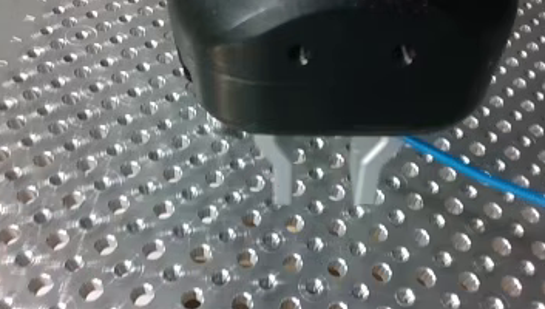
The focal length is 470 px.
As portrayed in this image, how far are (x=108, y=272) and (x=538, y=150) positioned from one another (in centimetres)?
23.4

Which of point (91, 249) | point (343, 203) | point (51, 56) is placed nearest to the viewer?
point (91, 249)

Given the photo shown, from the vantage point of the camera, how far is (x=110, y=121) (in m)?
0.246

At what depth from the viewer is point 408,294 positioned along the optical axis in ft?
0.665

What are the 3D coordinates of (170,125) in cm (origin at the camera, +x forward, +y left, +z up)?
(24.9, 5.3, 1.5)

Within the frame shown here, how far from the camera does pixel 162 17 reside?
300mm

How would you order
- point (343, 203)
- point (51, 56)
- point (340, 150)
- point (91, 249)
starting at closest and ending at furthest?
point (91, 249)
point (343, 203)
point (340, 150)
point (51, 56)

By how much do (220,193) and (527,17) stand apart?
0.890ft

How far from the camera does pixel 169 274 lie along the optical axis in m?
0.200

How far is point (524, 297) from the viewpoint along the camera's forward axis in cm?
20.6

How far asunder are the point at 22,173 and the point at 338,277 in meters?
0.152

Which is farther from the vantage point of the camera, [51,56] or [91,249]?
[51,56]

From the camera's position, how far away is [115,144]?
9.33 inches

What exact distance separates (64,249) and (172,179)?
0.184ft

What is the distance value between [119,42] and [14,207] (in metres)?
0.119

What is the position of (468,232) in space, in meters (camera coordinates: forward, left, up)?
(0.224, -0.095, -0.038)

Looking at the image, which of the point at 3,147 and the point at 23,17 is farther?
the point at 23,17

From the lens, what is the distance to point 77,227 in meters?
0.208

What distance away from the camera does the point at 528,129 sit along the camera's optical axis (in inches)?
10.73

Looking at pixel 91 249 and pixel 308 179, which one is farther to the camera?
pixel 308 179

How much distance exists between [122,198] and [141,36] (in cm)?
11.4

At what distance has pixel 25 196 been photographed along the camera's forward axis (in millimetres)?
215

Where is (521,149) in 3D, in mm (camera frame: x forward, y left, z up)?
(261, -140, 3)
